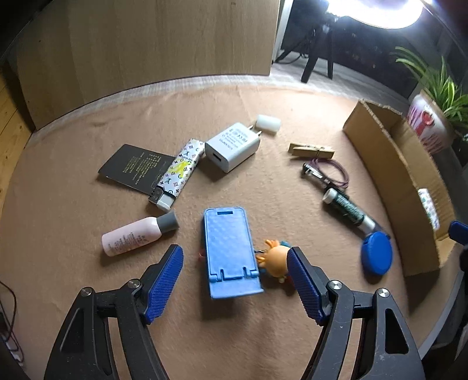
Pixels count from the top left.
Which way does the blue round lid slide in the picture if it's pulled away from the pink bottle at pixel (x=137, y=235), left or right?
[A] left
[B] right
[B]
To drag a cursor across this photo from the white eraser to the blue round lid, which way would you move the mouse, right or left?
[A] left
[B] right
[B]
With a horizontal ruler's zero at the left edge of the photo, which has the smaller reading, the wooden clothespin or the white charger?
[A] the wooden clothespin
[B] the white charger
[B]
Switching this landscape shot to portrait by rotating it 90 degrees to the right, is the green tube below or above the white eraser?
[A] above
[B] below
[B]
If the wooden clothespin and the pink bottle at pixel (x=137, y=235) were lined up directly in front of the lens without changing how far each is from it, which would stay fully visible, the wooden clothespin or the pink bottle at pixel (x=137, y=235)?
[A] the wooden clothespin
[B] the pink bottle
[B]
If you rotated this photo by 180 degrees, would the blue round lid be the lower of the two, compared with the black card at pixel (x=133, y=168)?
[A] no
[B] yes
[A]
